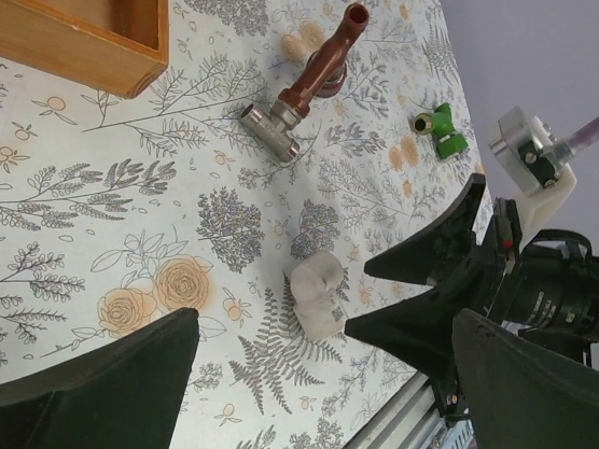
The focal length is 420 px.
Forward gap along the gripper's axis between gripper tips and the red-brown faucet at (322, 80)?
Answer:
About 249mm along the axis.
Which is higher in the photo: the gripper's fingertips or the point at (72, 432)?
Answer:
The gripper's fingertips are higher in the photo.
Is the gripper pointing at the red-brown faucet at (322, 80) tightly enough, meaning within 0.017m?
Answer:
nope
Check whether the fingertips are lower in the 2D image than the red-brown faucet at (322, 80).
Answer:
Yep.
